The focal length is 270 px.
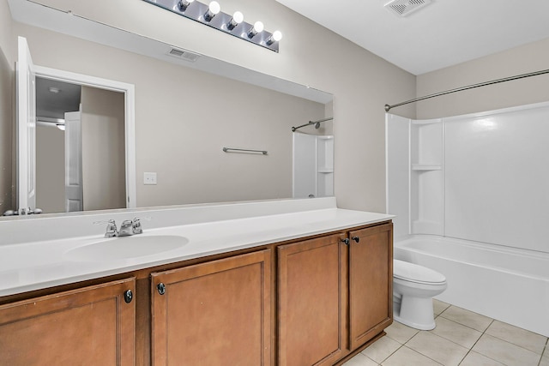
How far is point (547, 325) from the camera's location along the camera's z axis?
1911mm

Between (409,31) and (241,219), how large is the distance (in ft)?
7.12

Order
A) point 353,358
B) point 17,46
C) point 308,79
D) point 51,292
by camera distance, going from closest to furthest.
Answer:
point 51,292 < point 17,46 < point 353,358 < point 308,79

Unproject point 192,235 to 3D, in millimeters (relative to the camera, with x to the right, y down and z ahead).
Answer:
(-395, 253, 1313)

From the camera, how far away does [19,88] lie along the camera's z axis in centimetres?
114

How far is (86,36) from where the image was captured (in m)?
1.31

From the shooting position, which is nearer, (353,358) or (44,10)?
(44,10)

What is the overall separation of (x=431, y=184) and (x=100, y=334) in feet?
11.1

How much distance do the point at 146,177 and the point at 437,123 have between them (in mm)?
3140

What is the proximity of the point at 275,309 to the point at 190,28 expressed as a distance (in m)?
1.63

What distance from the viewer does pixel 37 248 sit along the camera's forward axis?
1.07 metres

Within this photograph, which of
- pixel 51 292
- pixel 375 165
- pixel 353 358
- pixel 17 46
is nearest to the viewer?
pixel 51 292

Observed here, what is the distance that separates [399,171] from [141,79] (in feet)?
8.77

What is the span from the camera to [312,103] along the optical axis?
2244 mm

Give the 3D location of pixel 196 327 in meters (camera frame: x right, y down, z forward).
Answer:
(-0.29, 0.53, 1.00)

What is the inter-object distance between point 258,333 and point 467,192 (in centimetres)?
280

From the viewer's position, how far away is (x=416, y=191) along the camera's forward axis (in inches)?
129

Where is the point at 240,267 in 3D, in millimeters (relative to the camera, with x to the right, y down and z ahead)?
(-141, 349, 1129)

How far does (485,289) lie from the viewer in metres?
2.21

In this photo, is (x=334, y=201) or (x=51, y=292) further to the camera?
(x=334, y=201)

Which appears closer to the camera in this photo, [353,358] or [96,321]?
[96,321]

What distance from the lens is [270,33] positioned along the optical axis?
1933 millimetres

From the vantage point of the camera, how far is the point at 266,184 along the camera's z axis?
6.34 feet
